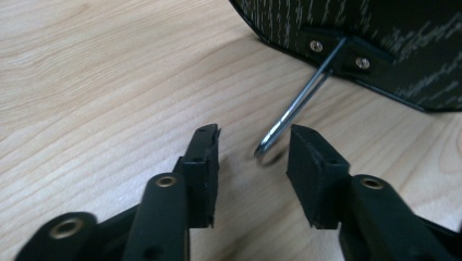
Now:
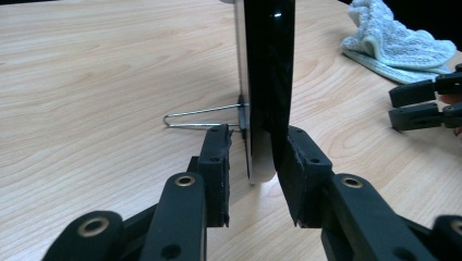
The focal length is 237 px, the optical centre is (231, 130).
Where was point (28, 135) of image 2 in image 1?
[2, 105]
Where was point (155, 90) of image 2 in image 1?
[183, 24]
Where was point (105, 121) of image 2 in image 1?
[111, 77]
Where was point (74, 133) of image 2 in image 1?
[68, 99]
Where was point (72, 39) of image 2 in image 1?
out of view
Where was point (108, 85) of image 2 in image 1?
[113, 20]
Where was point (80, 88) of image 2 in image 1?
[73, 28]
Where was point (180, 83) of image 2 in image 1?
[220, 10]
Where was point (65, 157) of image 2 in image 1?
[56, 139]
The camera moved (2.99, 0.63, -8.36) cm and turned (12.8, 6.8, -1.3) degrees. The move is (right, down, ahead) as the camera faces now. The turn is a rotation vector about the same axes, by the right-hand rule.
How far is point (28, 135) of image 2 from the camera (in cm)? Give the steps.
In image 1: (2, 105)
Lens distortion: small
Corrected for the turn = (2, 105) rotated by (-12.8, -6.8, 1.3) degrees = (-59, 152)
Parallax in x = -59 - 28 = -87 px
Pixels from centre = -59 - 231 = -290 px
Depth = (focal length · move right - pixels from centre · move ahead) / parallax = (237 · 2.99 - (-290) · (-8.36)) / (-87) = (708.63 - 2424.4) / (-87) = -1715.77 / (-87) = 19.7 cm
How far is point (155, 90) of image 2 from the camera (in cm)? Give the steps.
In image 1: (183, 24)
Lens distortion: small
Corrected for the turn = (183, 24) rotated by (-12.8, -6.8, 1.3) degrees = (159, 79)
Parallax in y = 79 - 90 = -11 px
Pixels from centre = 79 - 130 = -51 px
Depth = (focal length · move down - pixels from centre · move ahead) / parallax = (237 · 0.63 - (-51) · (-8.36)) / (-11) = (149.31 - 426.36) / (-11) = -277.05 / (-11) = 25.2 cm
